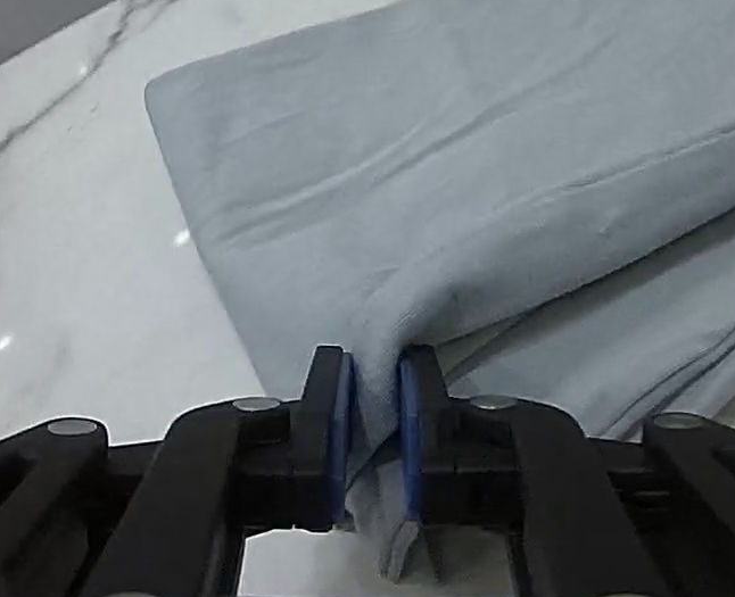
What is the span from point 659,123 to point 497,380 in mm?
75

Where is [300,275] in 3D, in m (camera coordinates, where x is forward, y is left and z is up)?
(0.189, 0.015, 0.005)

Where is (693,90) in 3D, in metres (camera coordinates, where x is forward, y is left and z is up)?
(0.195, -0.081, 0.050)

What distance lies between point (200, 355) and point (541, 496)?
0.15 meters

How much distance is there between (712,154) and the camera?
0.17 meters

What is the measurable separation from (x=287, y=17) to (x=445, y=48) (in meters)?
0.12

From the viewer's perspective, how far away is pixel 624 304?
175 mm

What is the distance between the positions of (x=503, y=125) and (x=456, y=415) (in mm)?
110

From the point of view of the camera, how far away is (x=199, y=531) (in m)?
0.08

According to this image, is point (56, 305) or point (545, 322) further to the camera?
point (56, 305)

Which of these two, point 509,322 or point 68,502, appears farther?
point 509,322

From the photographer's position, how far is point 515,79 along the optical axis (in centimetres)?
21.3

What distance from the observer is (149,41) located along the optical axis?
0.34 metres

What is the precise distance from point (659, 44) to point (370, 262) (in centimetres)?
9.9

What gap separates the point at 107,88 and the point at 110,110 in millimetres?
18

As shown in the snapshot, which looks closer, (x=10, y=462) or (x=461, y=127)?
(x=10, y=462)

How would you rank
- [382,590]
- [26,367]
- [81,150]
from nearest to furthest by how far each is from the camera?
[382,590] → [26,367] → [81,150]

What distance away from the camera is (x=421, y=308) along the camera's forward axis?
0.531ft

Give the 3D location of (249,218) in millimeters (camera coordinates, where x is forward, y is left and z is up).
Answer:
(205, 29, 19)

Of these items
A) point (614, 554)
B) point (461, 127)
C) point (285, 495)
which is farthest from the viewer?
point (461, 127)

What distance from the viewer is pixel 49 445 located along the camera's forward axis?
0.09m

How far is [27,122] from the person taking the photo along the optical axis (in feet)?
1.06

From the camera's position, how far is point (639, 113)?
196 mm
